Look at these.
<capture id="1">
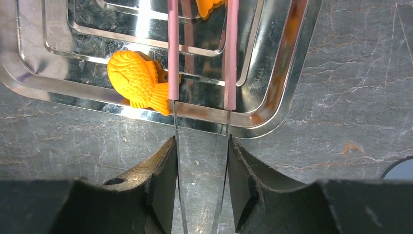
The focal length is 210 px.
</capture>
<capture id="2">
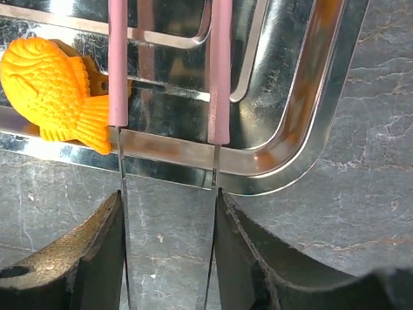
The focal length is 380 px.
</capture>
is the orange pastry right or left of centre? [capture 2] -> left
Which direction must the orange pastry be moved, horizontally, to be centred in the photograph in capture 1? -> right
